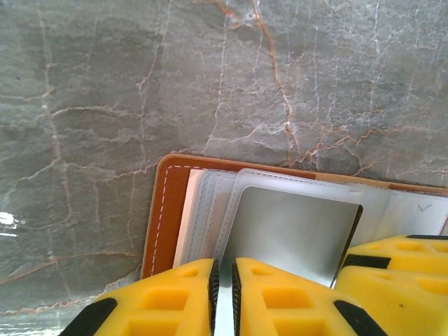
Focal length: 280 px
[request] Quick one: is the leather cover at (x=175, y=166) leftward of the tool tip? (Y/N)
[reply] Y
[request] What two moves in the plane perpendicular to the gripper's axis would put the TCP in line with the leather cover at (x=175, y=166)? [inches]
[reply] 0.6 inches to the left; 1.4 inches up
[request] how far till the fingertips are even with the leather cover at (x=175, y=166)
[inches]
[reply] approximately 0.3 inches
